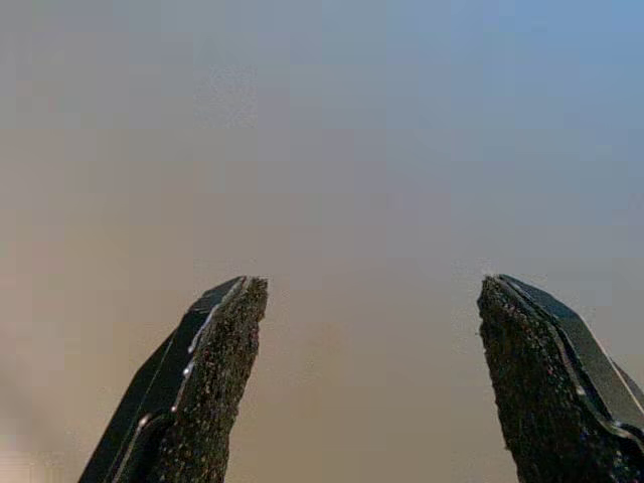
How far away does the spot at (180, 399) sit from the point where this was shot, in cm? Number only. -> 6.7
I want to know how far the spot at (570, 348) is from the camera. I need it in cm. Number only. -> 7.3
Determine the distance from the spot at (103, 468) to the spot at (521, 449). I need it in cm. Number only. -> 7.7
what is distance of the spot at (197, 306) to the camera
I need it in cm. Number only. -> 8.7
